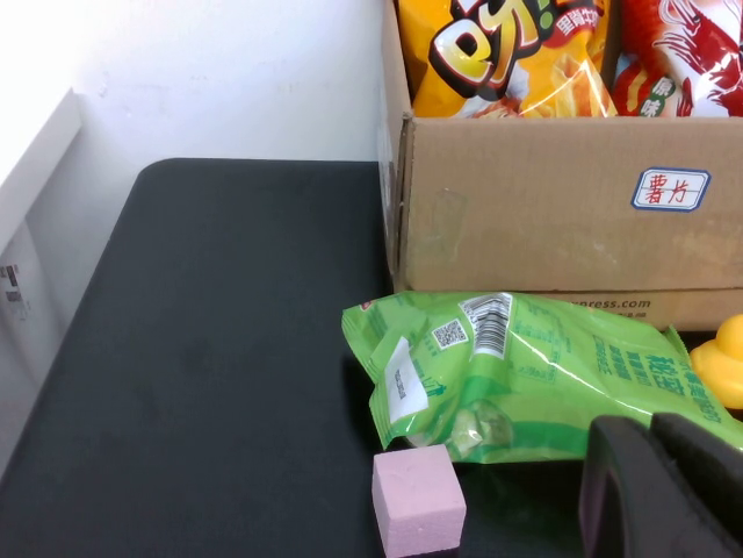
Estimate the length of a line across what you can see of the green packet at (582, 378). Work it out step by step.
Actual size ~ 16.9 cm
Edges: (370, 376), (699, 380)
Size in the image = sqrt((699 - 370)**2 + (380 - 376)**2) = 329 px
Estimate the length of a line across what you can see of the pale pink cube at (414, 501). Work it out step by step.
Actual size ~ 4.2 cm
Edges: (375, 508), (461, 494)
Size in the image = sqrt((461 - 375)**2 + (508 - 494)**2) = 87 px
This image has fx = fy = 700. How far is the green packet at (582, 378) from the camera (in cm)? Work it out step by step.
Depth = focal length * actual size / size in the image = 700 * 16.9 / 329 = 36.0 cm
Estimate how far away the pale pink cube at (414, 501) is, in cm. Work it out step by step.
Depth = focal length * actual size / size in the image = 700 * 4.2 / 87 = 33.8 cm
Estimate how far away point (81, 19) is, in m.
0.56
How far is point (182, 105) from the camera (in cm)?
60.8
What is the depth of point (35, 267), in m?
0.64
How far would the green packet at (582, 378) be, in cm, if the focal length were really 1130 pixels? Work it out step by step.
Depth = focal length * actual size / size in the image = 1130 * 16.9 / 329 = 58.0 cm
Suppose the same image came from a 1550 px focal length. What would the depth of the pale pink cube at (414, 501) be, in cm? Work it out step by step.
Depth = focal length * actual size / size in the image = 1550 * 4.2 / 87 = 74.8 cm
